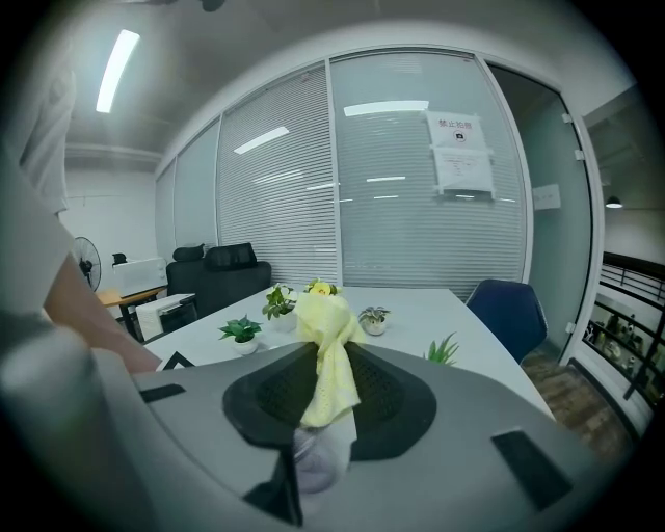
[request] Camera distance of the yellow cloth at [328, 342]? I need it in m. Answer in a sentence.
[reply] The distance between the lens and the yellow cloth at [328, 342] is 0.098 m.
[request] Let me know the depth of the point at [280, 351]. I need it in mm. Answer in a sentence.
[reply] The estimated depth of the point at [280, 351] from the camera is 90 mm.
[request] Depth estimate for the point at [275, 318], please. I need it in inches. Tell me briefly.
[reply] The point at [275, 318] is at a depth of 16.8 in.
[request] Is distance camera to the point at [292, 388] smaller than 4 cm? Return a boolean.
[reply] False
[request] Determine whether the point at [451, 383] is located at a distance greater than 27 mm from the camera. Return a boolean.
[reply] True
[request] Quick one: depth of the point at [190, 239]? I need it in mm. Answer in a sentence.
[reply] Looking through the camera, the point at [190, 239] is about 1397 mm away.
